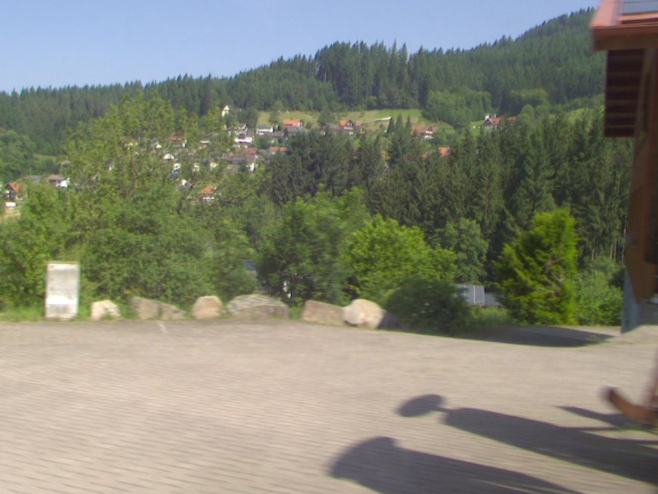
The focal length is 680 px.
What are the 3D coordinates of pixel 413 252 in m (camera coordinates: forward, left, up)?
(32.45, -3.89, -0.23)

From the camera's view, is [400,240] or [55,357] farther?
[400,240]

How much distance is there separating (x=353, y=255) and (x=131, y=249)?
976cm

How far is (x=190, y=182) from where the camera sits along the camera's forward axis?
35.3 meters

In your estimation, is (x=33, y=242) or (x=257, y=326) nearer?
(x=257, y=326)

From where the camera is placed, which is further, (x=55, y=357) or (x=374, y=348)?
(x=374, y=348)

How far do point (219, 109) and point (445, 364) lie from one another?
1099 inches

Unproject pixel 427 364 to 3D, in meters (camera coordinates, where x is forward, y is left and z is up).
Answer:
(9.91, -1.38, -1.61)

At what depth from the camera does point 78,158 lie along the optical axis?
31574 millimetres

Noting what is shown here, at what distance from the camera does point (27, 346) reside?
975 cm

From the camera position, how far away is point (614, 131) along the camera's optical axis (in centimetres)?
3017

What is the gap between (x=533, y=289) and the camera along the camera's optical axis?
36857 mm

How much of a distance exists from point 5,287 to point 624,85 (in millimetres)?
23564

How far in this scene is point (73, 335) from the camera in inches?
427

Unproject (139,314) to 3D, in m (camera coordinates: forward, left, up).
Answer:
(13.77, 3.96, -1.35)

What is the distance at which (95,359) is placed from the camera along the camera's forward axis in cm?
889

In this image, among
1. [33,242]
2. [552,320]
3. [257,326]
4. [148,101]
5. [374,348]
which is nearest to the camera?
[374,348]

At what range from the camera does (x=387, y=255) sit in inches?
1159

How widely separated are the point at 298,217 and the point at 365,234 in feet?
11.5

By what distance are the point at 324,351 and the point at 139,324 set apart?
4.25 meters

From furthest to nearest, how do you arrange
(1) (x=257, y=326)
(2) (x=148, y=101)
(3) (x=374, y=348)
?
(2) (x=148, y=101) > (1) (x=257, y=326) > (3) (x=374, y=348)

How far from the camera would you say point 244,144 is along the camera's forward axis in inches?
1445

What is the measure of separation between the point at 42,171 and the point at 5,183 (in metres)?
2.98
